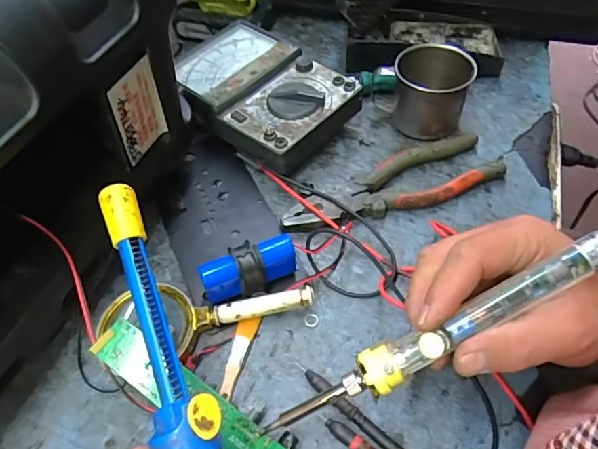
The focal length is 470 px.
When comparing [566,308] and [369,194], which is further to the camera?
[369,194]

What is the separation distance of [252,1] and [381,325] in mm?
384

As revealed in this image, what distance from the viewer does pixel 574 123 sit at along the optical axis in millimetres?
1520

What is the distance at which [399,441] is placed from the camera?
28.7 centimetres

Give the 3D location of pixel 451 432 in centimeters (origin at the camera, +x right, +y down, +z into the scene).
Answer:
(9.4, 12.8, 28.8)

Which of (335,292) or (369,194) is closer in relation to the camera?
(335,292)

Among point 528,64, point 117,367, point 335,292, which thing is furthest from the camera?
point 528,64

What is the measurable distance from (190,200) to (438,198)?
209mm

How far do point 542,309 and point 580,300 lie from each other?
0.022 m

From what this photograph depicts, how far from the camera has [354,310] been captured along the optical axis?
0.340 m

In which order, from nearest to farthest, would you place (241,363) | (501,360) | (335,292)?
1. (501,360)
2. (241,363)
3. (335,292)

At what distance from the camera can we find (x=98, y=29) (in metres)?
0.251

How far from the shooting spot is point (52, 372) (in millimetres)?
320

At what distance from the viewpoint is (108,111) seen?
11.56 inches

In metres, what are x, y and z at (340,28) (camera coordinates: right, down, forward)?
(0.049, -0.232, 0.555)

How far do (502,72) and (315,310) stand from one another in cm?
33.6

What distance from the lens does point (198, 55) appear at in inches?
18.25

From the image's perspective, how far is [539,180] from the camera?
1.333 feet

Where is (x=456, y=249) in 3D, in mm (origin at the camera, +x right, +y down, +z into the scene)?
(85, 13, 252)

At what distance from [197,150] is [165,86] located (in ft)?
0.356

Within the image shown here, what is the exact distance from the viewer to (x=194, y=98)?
0.418 m

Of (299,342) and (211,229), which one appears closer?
(299,342)

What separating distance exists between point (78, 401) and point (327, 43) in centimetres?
44.1
